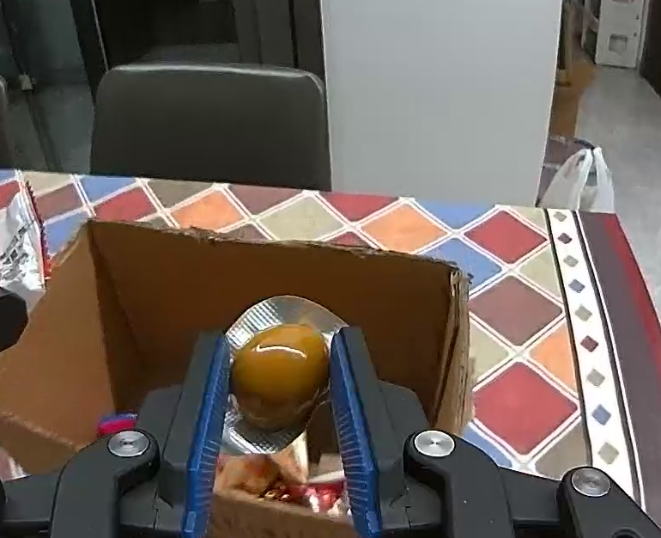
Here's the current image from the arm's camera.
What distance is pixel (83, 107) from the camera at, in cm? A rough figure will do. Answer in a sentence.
From the viewpoint of this photo, pixel (83, 107) is 163 centimeters away.
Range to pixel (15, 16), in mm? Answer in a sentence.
From the lens, pixel (15, 16) is about 1400 millimeters away.
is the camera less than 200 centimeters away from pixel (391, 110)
yes
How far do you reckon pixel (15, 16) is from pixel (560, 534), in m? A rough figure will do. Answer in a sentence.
A string stretched from pixel (15, 16) to pixel (560, 534) would measure 1.93 meters.
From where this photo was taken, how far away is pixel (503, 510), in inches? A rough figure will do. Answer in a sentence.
Pixel (503, 510) sits 3 inches from the camera.
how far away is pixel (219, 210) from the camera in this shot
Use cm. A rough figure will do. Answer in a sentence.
The distance from the camera to pixel (219, 210) is 58 centimeters.
